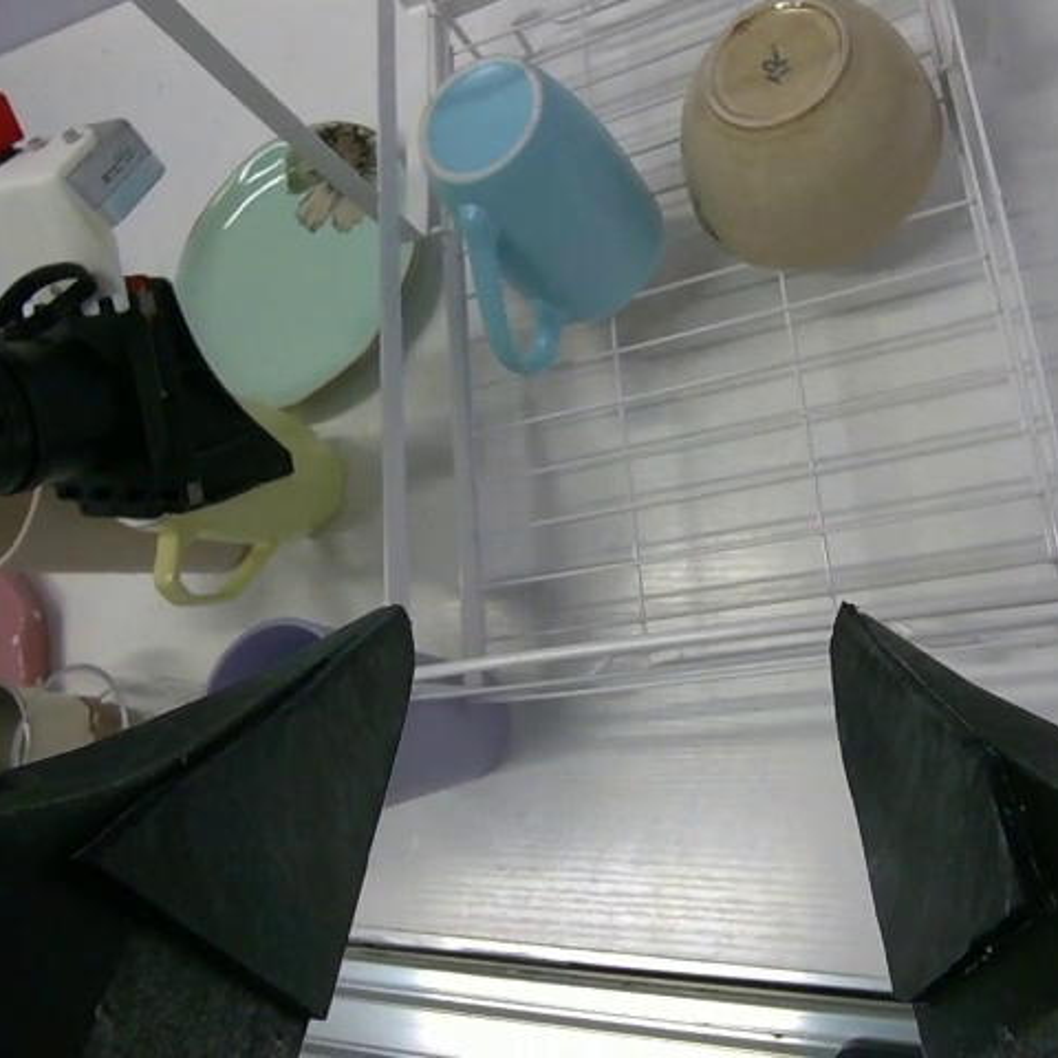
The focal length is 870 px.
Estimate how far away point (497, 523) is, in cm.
47.7
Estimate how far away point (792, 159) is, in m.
0.342
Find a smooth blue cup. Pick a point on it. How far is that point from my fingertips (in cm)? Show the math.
Where the fingertips would meet: pixel (617, 632), depth ≈ 14.9 cm
Smooth blue cup: pixel (554, 210), depth ≈ 35.7 cm
Forward = object depth − fingertip depth = 35.7 − 14.9 = 20.8 cm
Right of the fingertips ≈ -3.4 cm
Down from the fingertips ≈ -14.8 cm
Total distance = √(forward² + right² + down²) = √(20.8² + (-3.4)² + (-14.8)²) = 25.8 cm
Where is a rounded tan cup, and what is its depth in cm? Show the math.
Position in the image: (814, 126)
Edge pixels: (682, 134), (942, 134)
Apparent size = 942 − 682 = 260 px
True size ≈ 11.0 cm
Distance from the camera = focal length × true size / apparent size = 870 × 11.0 / 260 = 36.8 cm
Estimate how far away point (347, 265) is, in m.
0.552
